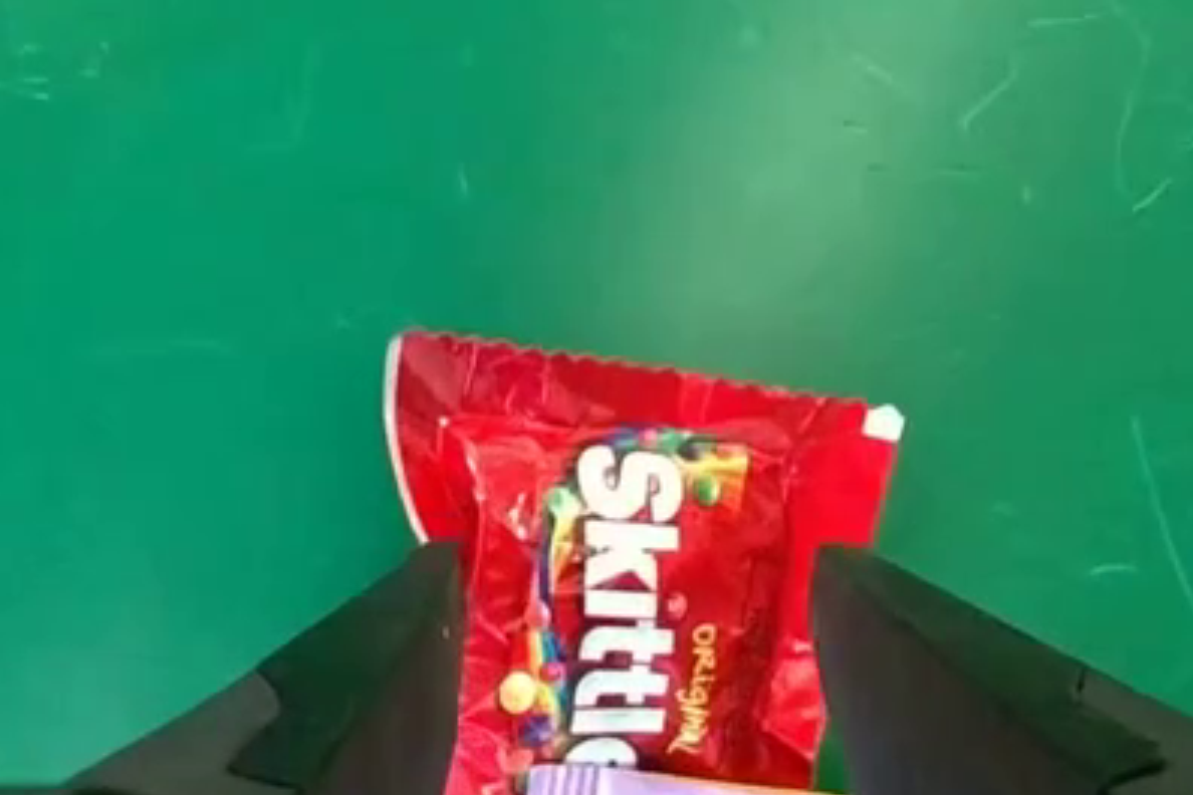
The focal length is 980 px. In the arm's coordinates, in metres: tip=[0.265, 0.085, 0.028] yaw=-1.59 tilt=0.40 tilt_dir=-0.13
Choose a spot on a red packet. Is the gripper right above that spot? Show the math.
Red packet: at (637, 489)
Where the gripper would land: (631, 575)
Error right in the image ~ 0.001 m
Error up in the image ~ 0.011 m
Image right, in the arm's axes = (cos(yaw), sin(yaw)) = (cos(-1.59), sin(-1.59)) = (-0.019, -1.000)
Image up, in the arm's axes = (-sin(yaw), cos(yaw)) = (1.000, -0.019)
Move = error right * image right + error up * image up = 0.001 * (-0.019, -1.000) + 0.011 * (1.000, -0.019) = (0.011, -0.001) m
Target = tip + move = (0.265, 0.085) + (0.011, -0.001) = (0.276, 0.084) m
Distance to move = sqrt(0.011**2 + (-0.001)**2) = 0.011 m
Lined up (within 0.02 m)? 0.011 < 0.02, so yes
